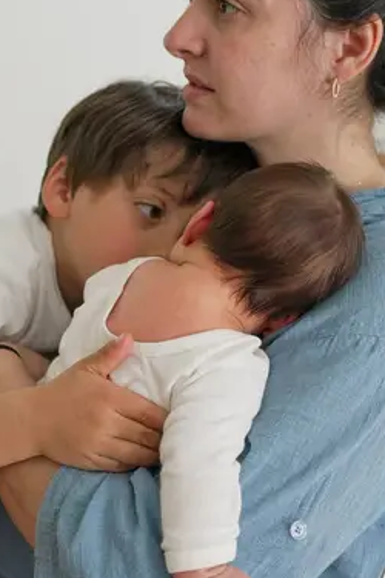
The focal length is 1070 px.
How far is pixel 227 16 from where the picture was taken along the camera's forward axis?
3.77ft

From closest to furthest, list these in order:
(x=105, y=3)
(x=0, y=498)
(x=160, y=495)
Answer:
(x=160, y=495) < (x=0, y=498) < (x=105, y=3)

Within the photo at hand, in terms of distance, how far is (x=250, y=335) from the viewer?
0.98m

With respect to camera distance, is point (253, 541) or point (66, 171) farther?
point (66, 171)

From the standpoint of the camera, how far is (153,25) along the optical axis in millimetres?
2329

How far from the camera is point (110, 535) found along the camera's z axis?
92cm

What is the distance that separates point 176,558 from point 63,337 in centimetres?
28

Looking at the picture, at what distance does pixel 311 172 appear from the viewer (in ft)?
3.30

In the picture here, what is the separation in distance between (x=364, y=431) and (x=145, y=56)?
1557mm

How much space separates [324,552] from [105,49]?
5.16ft

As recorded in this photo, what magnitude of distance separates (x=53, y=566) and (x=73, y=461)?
93mm

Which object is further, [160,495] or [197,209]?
[197,209]

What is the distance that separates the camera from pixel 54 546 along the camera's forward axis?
941 millimetres

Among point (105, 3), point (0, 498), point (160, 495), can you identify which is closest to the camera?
point (160, 495)

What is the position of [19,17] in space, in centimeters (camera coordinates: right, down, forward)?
(-36, -57, 222)

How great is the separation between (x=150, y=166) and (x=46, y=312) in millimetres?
202

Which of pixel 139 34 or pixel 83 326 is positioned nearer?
pixel 83 326

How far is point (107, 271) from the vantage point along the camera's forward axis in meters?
1.07

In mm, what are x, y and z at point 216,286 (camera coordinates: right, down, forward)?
(22, -2, 970)

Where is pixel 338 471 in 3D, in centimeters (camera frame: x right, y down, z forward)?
(13, 16, 95)

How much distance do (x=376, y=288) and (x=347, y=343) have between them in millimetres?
66

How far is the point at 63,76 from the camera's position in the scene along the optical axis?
7.52 ft

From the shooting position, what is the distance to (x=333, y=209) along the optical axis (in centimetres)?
99
